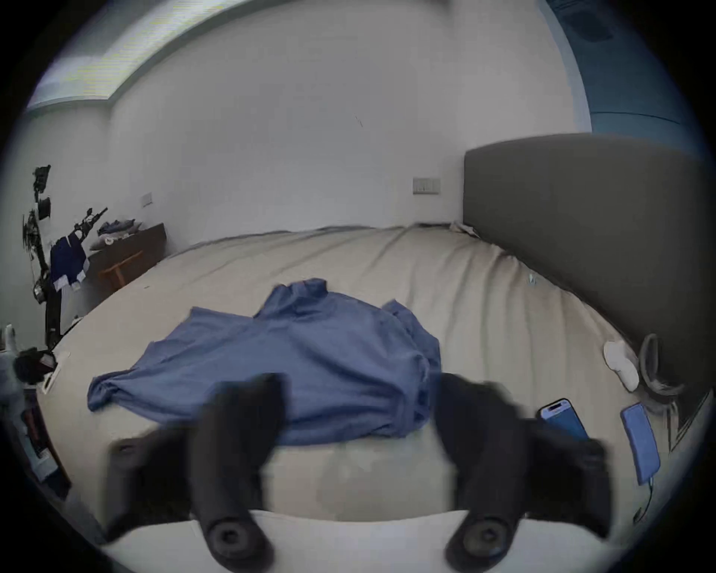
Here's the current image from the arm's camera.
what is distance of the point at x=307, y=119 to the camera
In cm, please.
about 97.6 cm

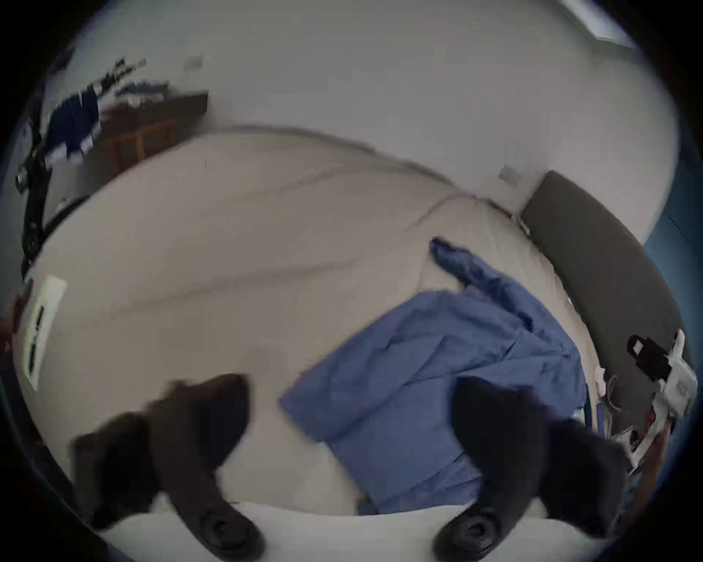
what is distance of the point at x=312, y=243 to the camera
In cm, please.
about 32.9 cm

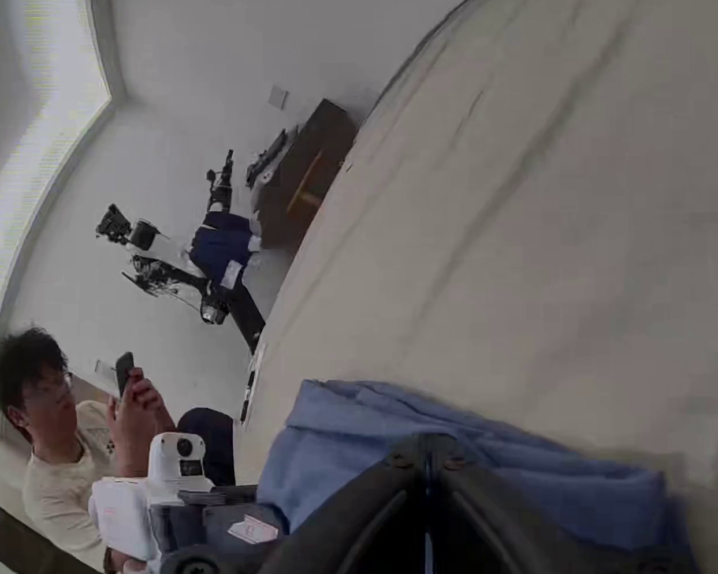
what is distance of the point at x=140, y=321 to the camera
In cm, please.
about 195.4 cm

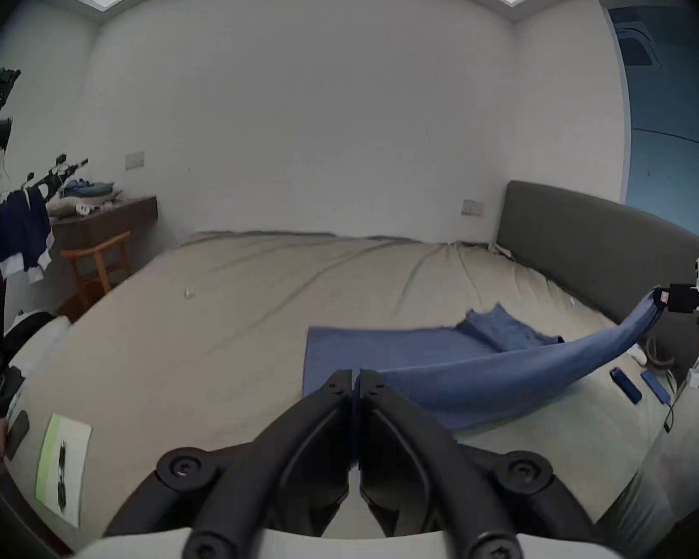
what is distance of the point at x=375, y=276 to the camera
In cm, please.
about 88.8 cm

